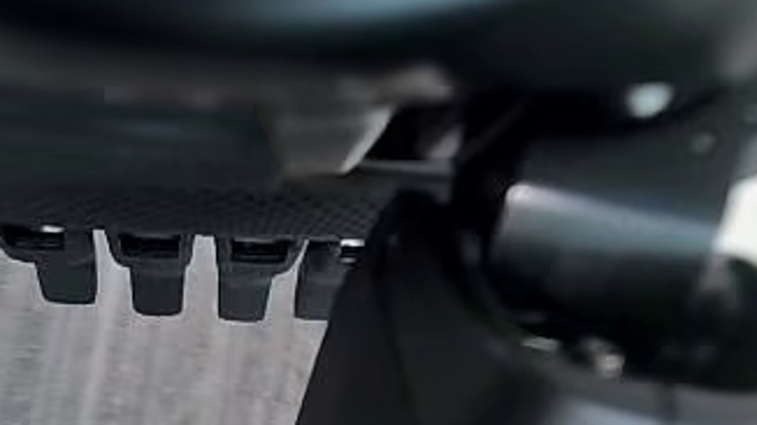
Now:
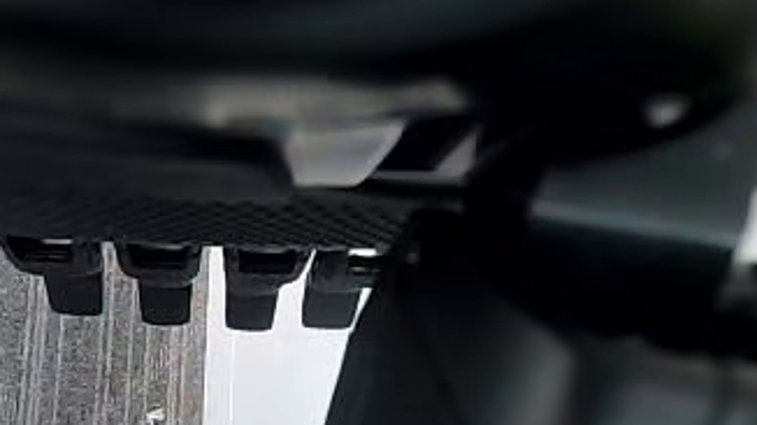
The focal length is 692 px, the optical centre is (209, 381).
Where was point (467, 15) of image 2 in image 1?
on the gripper
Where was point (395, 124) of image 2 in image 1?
on the gripper
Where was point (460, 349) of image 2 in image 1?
on the gripper
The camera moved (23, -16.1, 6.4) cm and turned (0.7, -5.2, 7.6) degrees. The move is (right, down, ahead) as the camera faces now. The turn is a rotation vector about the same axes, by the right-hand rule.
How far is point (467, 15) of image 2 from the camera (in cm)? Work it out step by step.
In image 1: it moves with the camera, so can't triangulate
Estimated depth ≈ 4.5 cm
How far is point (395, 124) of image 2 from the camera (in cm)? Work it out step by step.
In image 1: it moves with the camera, so can't triangulate
Estimated depth ≈ 5.3 cm
